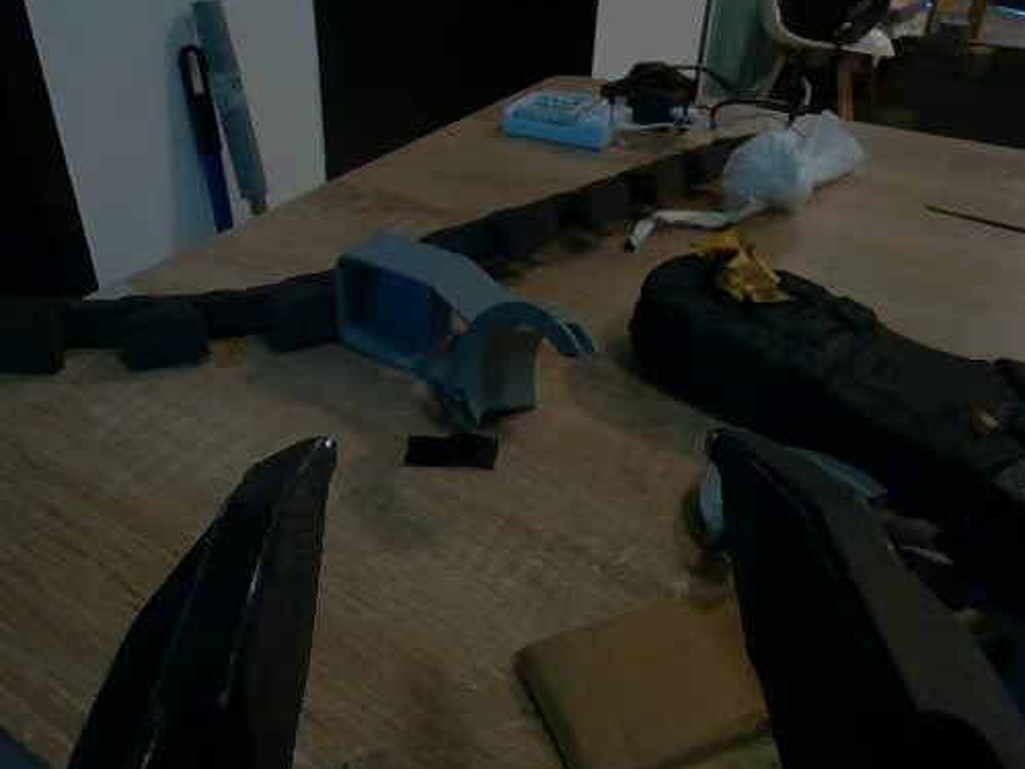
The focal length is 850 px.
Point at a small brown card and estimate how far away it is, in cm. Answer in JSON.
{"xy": [646, 691], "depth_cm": 21.9}
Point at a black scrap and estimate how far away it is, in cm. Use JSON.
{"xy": [450, 451], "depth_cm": 31.2}
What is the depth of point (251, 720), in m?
0.072
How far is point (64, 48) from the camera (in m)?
0.700
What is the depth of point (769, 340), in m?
0.315
